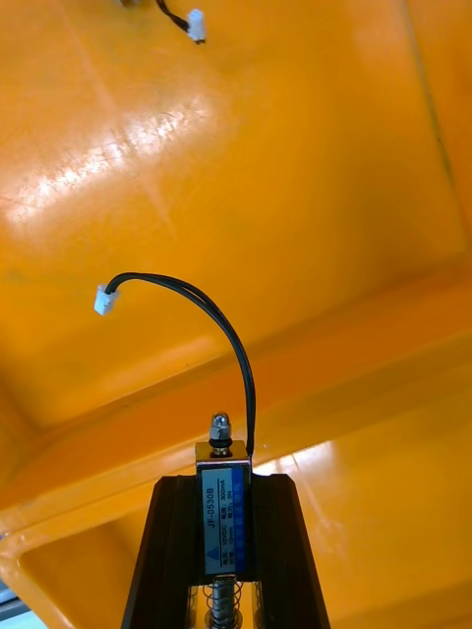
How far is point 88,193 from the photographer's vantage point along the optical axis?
0.214 meters

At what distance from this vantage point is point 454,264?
221mm

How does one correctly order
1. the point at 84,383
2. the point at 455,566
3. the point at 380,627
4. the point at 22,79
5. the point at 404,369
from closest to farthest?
the point at 404,369
the point at 22,79
the point at 84,383
the point at 455,566
the point at 380,627

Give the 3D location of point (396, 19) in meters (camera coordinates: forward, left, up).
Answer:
(0.185, -0.083, 0.139)

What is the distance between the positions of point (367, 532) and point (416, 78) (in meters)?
0.303

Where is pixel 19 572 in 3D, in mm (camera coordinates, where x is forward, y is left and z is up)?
(221, 120, -155)

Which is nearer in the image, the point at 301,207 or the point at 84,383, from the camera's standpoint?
the point at 301,207

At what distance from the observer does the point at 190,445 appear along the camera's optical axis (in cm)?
18.9

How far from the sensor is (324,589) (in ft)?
1.021

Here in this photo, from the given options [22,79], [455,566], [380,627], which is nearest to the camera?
[22,79]

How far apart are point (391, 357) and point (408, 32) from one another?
15.8 cm

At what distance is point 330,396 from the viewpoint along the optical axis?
0.181m

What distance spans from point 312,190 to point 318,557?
27.7 centimetres

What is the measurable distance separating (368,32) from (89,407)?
0.881 ft

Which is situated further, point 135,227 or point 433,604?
point 433,604

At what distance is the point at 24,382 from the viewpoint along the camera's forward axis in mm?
253

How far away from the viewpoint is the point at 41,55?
193 millimetres

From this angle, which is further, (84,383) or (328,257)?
(84,383)

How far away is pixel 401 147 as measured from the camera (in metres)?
0.205

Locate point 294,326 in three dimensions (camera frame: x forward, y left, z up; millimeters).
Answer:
(238, -42, -13)

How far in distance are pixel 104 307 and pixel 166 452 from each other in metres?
0.092

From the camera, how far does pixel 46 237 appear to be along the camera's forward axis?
222 mm

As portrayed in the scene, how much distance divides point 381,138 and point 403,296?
0.285ft
